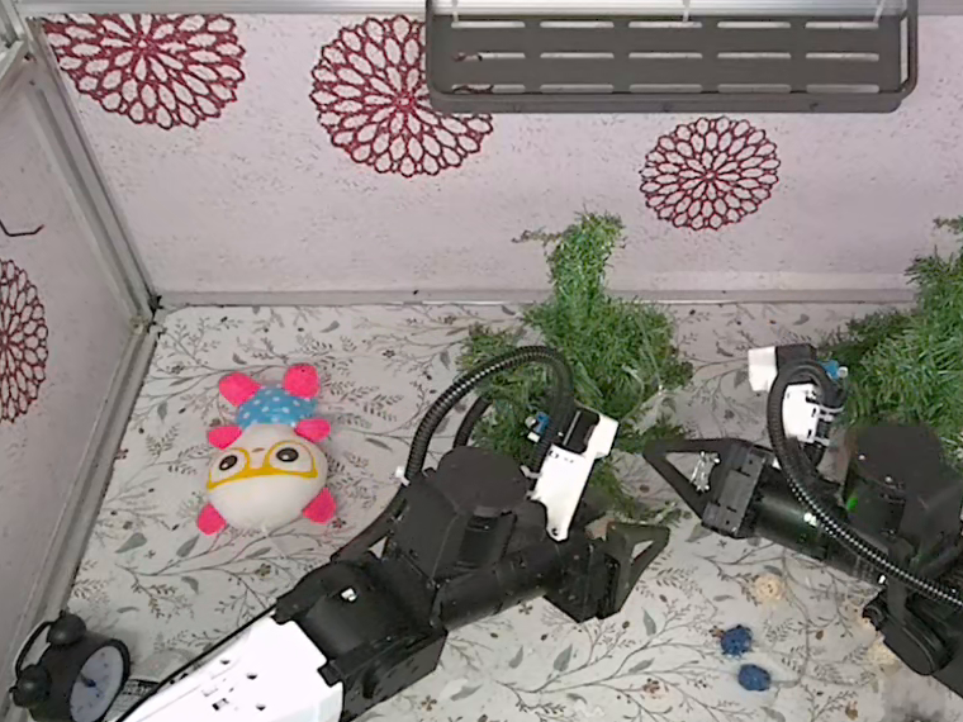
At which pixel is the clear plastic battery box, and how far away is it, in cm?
(912, 704), 89.2 cm
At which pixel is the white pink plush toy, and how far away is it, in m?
(267, 469), 0.975 m
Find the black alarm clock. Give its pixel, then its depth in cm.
(69, 673), 83.8 cm
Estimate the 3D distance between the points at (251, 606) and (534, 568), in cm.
45.6
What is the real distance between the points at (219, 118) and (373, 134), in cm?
17.3
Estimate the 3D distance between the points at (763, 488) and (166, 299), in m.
0.913
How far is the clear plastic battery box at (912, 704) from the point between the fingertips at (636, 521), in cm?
37.4
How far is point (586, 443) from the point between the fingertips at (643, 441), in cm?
9.9
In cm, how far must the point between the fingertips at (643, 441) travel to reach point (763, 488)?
10.7
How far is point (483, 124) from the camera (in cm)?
109.2
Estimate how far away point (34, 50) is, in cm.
97.5
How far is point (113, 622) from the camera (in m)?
0.950
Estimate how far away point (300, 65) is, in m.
1.023
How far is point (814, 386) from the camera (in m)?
0.667
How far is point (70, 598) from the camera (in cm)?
97.2
